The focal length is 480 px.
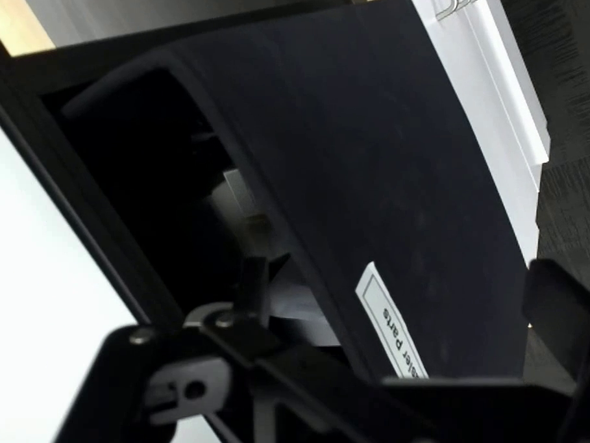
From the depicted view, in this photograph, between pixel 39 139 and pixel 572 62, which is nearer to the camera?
pixel 39 139

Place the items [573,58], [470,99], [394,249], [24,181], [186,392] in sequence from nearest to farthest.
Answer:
1. [186,392]
2. [24,181]
3. [394,249]
4. [470,99]
5. [573,58]

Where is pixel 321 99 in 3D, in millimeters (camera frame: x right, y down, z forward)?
(14, -62, 240)

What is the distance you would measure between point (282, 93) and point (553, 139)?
50.08 inches

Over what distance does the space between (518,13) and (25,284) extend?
131.8 centimetres

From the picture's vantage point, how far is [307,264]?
0.193 metres

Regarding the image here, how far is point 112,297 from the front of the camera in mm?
187

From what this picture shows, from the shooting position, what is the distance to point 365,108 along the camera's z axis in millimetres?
275

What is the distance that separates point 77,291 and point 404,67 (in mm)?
270

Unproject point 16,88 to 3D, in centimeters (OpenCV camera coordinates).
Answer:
(-10.0, -4.8, 17.5)

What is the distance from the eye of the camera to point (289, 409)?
0.292 feet

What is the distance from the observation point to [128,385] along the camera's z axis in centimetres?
9.2

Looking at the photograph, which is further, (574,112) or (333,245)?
(574,112)

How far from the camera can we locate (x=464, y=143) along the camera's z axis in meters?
0.408

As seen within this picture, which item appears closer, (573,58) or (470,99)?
(470,99)

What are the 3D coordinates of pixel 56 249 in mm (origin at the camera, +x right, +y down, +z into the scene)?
(-87, 10, 176)

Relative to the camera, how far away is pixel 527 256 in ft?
2.061

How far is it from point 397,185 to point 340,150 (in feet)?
0.183

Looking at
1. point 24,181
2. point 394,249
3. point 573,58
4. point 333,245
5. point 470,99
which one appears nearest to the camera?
point 24,181

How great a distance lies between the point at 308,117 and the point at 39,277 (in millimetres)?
131

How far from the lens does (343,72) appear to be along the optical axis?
0.268 metres

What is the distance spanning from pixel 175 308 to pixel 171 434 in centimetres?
9.1

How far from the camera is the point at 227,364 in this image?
106 mm
